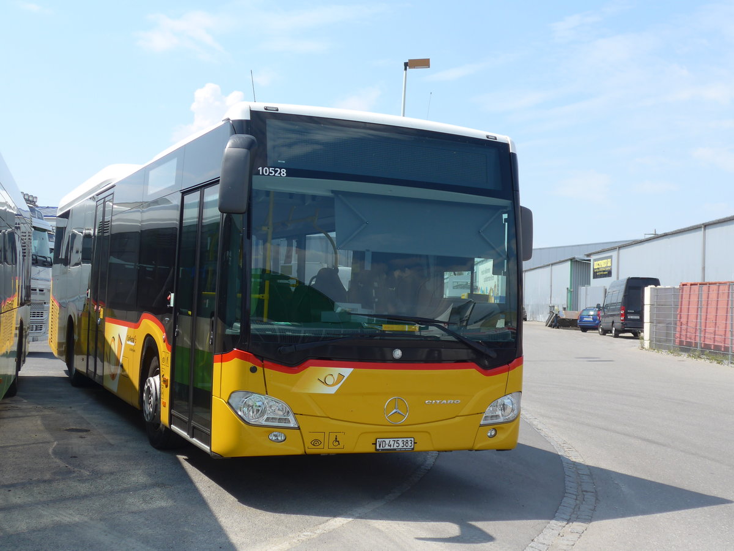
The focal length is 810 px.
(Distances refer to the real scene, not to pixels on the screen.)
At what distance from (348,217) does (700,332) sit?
20192mm

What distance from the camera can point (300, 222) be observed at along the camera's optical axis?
6168mm

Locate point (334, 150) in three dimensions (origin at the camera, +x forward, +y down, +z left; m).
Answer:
(6.46, -0.99, 0.26)

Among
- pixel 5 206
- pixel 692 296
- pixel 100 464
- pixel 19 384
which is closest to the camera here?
pixel 100 464

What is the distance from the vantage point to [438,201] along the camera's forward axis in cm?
663

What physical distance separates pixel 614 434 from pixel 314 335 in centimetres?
546

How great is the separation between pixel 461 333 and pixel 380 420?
962mm

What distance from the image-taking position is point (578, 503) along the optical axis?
6578mm

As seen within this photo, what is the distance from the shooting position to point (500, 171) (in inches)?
274

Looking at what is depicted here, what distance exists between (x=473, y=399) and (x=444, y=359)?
438 mm

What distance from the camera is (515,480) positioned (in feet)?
24.3

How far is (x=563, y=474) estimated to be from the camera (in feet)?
25.2

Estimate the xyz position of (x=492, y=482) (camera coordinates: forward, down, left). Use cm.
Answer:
(729, 186, -113)

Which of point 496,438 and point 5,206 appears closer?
point 496,438

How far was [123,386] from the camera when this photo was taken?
370 inches

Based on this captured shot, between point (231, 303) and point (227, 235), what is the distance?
541mm

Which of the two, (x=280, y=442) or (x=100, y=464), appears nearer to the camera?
(x=280, y=442)

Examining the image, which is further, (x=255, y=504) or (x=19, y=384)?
(x=19, y=384)

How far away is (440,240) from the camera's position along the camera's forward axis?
6539 mm

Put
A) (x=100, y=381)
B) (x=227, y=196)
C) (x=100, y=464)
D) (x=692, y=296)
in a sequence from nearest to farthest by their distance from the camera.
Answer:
(x=227, y=196)
(x=100, y=464)
(x=100, y=381)
(x=692, y=296)

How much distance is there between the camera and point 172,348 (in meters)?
7.43

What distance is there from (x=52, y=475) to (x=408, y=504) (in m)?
3.05

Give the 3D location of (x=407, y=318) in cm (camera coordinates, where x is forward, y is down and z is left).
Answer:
(633, 34, -32)
